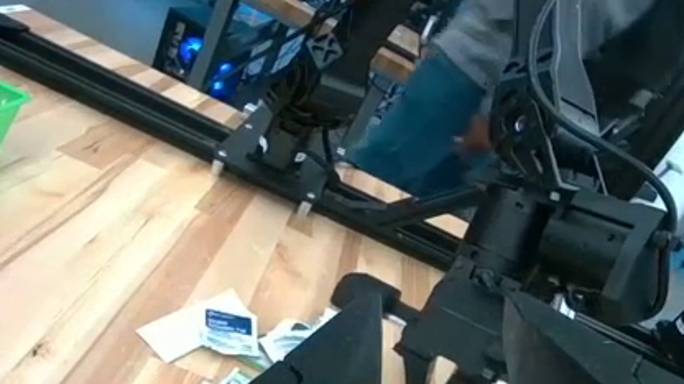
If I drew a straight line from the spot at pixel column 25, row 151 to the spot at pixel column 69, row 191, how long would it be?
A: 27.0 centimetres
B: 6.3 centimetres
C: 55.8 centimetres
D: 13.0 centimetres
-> B
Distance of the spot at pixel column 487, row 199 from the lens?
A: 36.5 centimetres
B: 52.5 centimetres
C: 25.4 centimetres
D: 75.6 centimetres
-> A
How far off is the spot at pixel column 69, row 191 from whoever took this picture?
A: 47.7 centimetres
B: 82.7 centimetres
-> A
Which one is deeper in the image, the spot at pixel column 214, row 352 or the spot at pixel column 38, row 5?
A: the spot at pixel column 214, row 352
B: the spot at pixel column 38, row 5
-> B
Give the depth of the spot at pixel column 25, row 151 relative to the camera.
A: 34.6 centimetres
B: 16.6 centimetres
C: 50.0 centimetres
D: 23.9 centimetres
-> C
